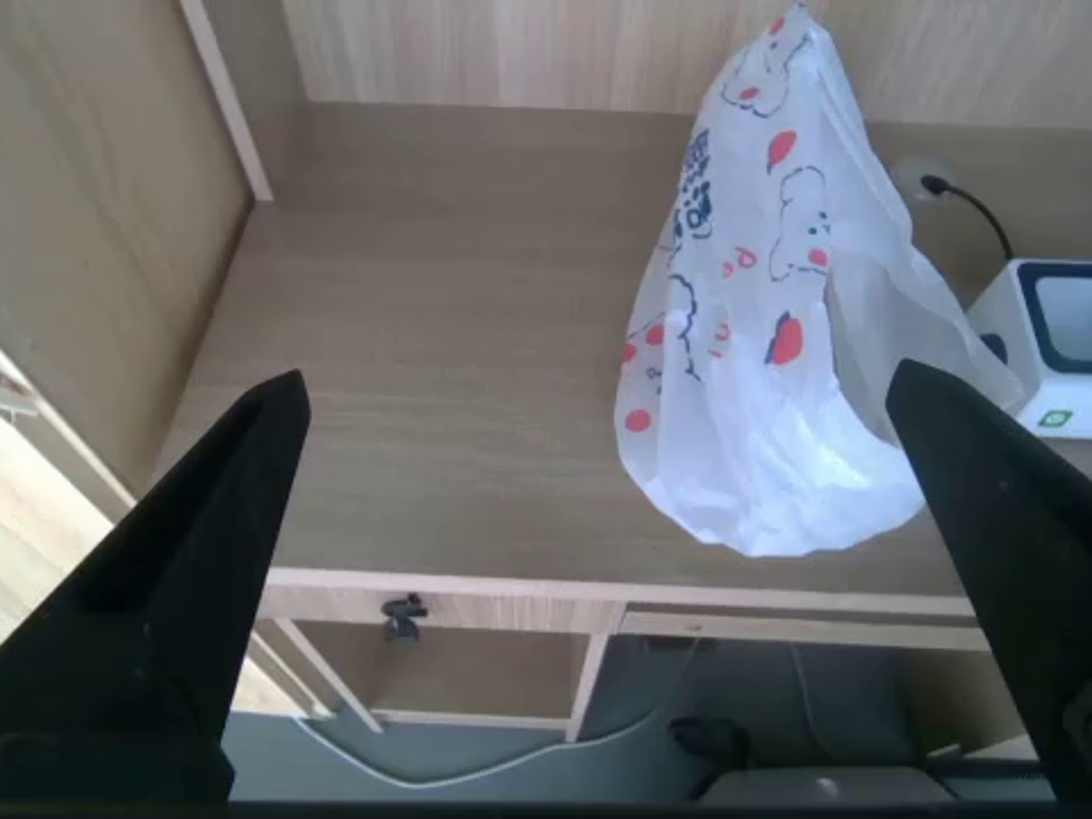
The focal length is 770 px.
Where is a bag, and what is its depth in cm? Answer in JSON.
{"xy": [790, 294], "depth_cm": 38.6}
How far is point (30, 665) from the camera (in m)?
0.074
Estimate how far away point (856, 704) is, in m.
1.051
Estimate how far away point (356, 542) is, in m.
0.448
